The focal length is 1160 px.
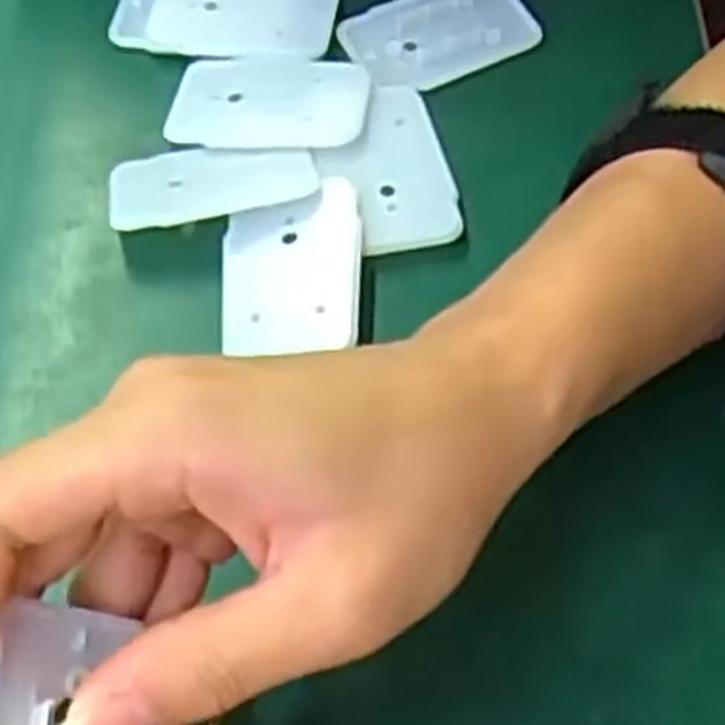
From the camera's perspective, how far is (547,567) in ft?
1.087

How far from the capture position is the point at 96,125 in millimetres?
408

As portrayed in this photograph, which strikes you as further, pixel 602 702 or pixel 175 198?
pixel 175 198

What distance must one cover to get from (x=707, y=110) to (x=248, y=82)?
0.534ft

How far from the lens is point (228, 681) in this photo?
0.764ft

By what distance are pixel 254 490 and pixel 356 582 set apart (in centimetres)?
2.7

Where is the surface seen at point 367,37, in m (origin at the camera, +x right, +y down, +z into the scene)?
(0.002, -0.121, 0.424)

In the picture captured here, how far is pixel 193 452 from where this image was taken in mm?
226

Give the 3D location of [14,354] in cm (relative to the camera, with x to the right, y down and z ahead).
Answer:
(-11.0, -0.2, 36.1)

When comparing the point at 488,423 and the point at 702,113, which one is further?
the point at 702,113

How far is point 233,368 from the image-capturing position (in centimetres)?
24.1

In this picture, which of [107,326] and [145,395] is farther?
[107,326]

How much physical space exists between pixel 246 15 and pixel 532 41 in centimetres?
10.7

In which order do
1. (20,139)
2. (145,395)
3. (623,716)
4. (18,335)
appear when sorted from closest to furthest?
(145,395), (623,716), (18,335), (20,139)

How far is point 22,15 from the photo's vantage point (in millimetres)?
428

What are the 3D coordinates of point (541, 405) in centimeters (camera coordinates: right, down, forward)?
(4.0, 0.9, 26.6)

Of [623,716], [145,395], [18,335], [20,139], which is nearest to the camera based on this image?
[145,395]

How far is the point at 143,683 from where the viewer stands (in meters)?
0.232

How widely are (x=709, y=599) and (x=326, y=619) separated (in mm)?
134

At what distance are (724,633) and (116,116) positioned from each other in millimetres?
259

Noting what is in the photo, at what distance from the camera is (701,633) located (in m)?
0.318

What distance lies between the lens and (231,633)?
23.2 cm

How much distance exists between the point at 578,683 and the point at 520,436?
8.9 cm
